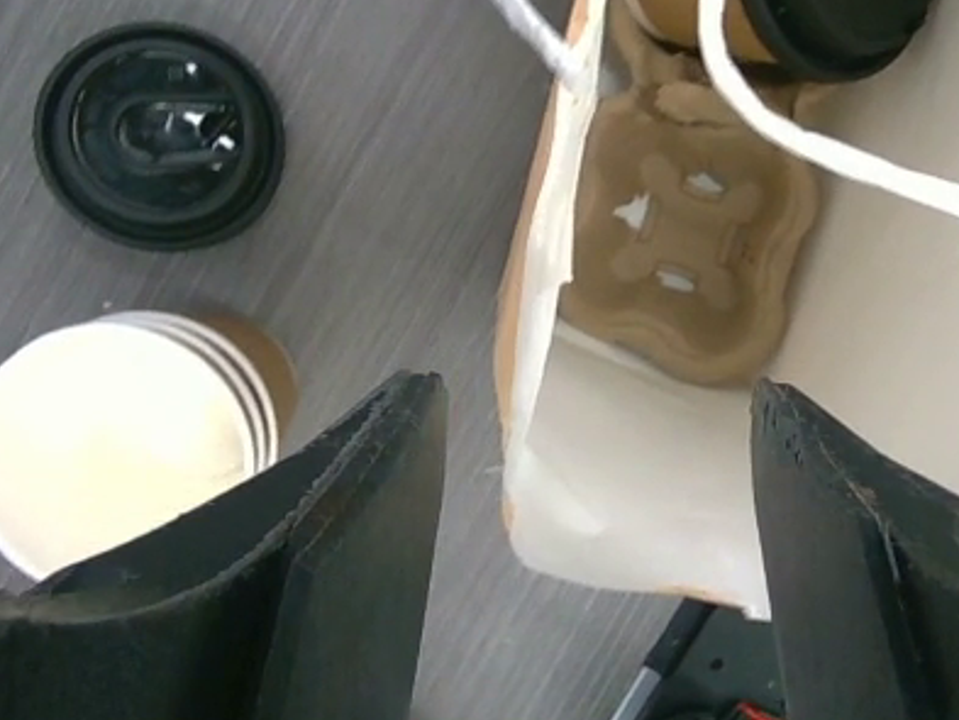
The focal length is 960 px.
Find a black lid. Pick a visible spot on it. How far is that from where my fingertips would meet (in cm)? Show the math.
Where the fingertips would meet: pixel (595, 391), depth ≈ 14.9 cm
Black lid: pixel (157, 123), depth ≈ 35.9 cm
Forward = object depth - fingertip depth = 35.9 - 14.9 = 21.0 cm
Right of the fingertips ≈ -17.0 cm
Down from the fingertips ≈ -7.5 cm
Total distance = sqrt(forward^2 + right^2 + down^2) = sqrt(21.0^2 + (-17.0)^2 + (-7.5)^2) = 28.0 cm
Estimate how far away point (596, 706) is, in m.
0.443
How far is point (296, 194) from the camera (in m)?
0.410
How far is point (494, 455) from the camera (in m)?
0.429
